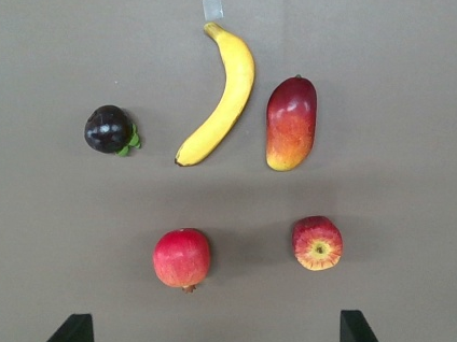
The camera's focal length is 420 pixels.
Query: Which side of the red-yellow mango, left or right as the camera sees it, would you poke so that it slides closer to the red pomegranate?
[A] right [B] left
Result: [A] right
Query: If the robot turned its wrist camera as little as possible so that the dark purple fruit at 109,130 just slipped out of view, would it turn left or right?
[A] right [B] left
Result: [A] right
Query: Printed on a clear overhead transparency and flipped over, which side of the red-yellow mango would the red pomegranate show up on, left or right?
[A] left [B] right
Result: [B] right
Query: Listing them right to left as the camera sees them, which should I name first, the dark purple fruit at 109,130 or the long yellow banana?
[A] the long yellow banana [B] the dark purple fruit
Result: [A] the long yellow banana
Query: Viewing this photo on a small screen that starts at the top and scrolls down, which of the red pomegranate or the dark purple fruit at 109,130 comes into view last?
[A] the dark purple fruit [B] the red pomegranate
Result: [B] the red pomegranate
